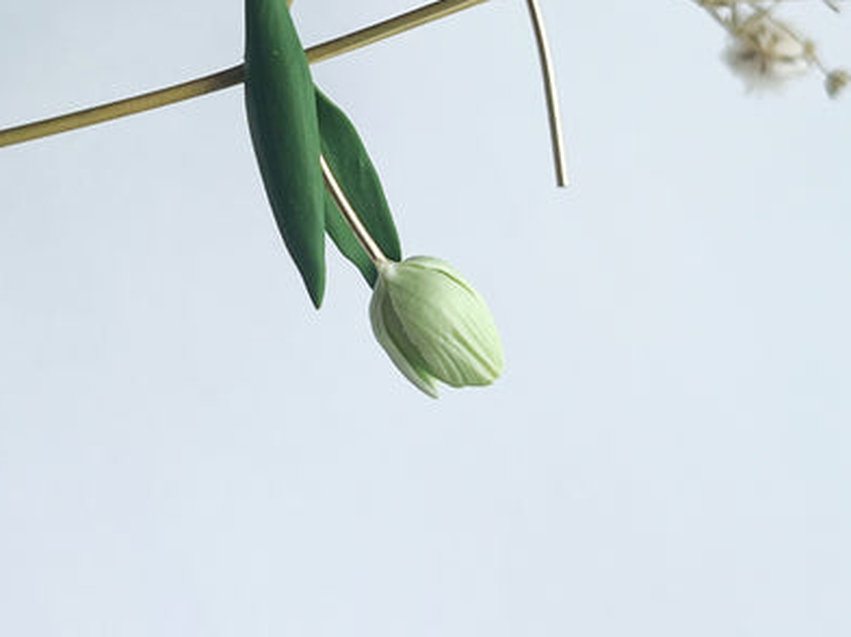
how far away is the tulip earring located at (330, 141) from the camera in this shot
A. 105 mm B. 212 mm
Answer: B.
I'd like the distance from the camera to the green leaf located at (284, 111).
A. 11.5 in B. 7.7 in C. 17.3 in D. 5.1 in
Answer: B.
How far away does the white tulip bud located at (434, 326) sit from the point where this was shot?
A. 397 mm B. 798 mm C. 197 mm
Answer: C.
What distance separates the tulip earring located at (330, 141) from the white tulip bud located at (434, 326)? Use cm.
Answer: 2.1 cm
